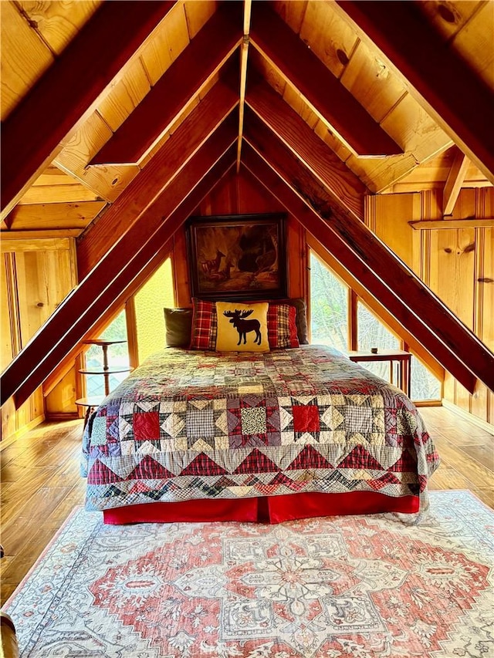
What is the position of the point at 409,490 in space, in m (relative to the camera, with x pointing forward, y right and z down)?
(2.35, 0.80, 0.79)

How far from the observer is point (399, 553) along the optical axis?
2047mm

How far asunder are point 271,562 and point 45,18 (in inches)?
78.7

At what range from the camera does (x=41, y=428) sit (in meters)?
4.06

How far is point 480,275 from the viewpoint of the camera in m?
3.95

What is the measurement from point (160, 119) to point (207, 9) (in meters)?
0.42

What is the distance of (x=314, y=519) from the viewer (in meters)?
2.39

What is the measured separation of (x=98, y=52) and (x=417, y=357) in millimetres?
3843

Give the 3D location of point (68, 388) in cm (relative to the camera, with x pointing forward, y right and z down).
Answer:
(437, -163, 54)

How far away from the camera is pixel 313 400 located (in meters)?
2.38

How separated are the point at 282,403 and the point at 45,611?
1286mm

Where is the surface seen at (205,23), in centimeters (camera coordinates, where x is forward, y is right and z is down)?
(186, -16, -119)

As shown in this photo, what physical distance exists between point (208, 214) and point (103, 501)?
9.42 feet

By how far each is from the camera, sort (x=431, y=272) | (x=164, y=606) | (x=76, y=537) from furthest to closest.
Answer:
(x=431, y=272)
(x=76, y=537)
(x=164, y=606)

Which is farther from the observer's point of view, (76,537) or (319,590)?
(76,537)

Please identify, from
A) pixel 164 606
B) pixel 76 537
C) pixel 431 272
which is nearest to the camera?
pixel 164 606

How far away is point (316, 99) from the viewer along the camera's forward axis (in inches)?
73.3

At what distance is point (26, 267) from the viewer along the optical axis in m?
3.99

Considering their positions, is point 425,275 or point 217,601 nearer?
point 217,601

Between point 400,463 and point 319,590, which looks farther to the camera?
point 400,463

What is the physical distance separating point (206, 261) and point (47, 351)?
202 cm

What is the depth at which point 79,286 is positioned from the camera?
8.47 ft

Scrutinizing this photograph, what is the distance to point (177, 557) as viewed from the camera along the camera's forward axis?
2082 mm
